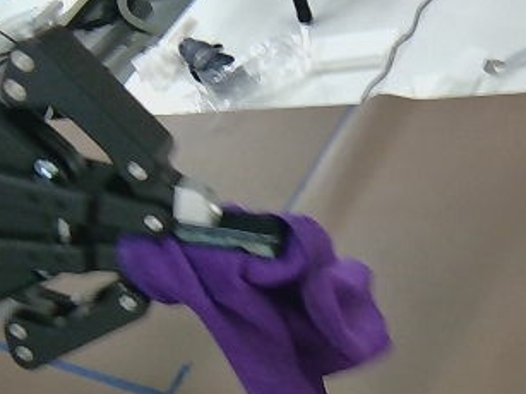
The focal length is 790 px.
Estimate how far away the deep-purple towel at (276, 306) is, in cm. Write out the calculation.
Real size: about 5.9 cm
Edge pixels: (228, 357), (333, 249)
Size in the image = sqrt((333 - 228)^2 + (357 - 249)^2) = 151 px
Depth = focal length * real size / size in the image = 790 * 5.9 / 151 = 30.9 cm
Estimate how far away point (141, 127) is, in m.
0.272
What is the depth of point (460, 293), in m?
0.656
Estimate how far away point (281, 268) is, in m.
0.279
